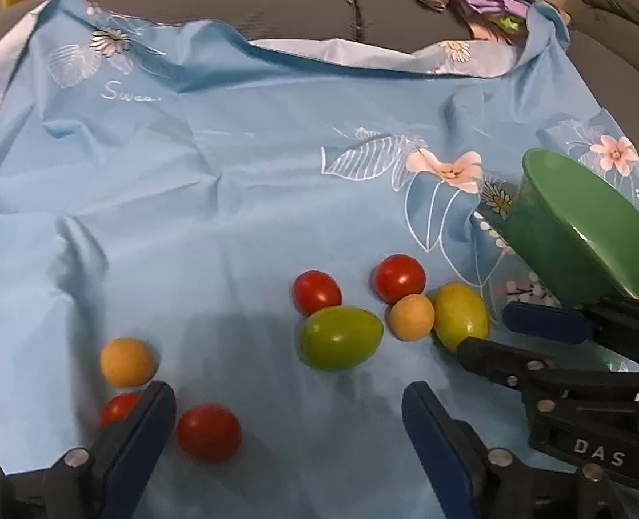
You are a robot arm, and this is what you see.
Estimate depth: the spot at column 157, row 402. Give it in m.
Depth: 0.091 metres.

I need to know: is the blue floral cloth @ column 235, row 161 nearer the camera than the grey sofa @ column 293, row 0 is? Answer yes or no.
Yes.

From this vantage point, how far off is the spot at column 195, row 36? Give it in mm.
I'd estimate 368 millimetres.

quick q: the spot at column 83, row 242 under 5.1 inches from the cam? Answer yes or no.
No.

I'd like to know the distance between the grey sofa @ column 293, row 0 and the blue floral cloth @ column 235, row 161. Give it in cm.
39.5 centimetres or so.

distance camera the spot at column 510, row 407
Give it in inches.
I'd say 6.8 inches.

